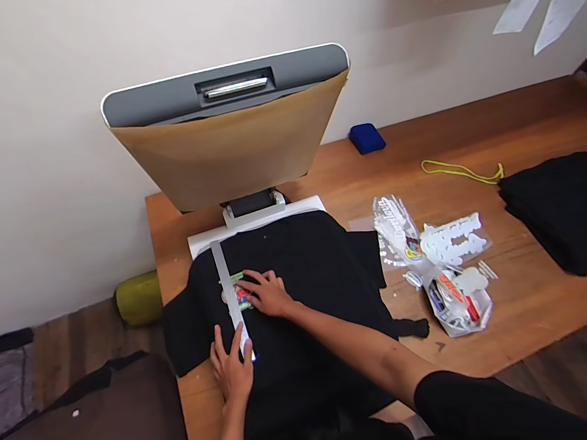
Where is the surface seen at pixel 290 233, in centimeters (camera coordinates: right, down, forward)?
(-0.7, 3.6, 81.3)

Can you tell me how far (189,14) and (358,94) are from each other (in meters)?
0.674

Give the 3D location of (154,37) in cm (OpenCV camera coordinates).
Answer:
(-36.3, -47.8, 77.5)

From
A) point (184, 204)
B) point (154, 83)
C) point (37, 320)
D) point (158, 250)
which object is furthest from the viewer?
point (37, 320)

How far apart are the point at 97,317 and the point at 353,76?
66.68 inches

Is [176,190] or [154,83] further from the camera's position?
[176,190]

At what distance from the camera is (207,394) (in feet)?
2.448

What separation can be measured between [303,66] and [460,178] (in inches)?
34.59

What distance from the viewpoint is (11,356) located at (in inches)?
57.98

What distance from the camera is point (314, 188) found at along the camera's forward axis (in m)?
1.075

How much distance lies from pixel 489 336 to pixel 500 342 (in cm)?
3.3

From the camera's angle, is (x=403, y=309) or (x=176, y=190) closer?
(x=176, y=190)

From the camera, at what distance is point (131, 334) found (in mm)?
1545

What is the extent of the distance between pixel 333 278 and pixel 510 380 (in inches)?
55.26

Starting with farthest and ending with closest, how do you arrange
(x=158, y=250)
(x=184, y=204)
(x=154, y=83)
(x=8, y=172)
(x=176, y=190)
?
(x=8, y=172) → (x=158, y=250) → (x=184, y=204) → (x=176, y=190) → (x=154, y=83)

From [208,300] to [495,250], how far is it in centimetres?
90.1

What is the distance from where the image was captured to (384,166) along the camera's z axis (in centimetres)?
114.9

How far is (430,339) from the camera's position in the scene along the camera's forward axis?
2.674 feet

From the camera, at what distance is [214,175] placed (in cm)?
73.8

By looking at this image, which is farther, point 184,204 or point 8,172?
point 8,172

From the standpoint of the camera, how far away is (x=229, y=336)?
71.0 centimetres

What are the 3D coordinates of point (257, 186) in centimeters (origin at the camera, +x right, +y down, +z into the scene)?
(-10.5, -10.0, 87.5)

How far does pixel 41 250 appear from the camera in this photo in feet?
5.009
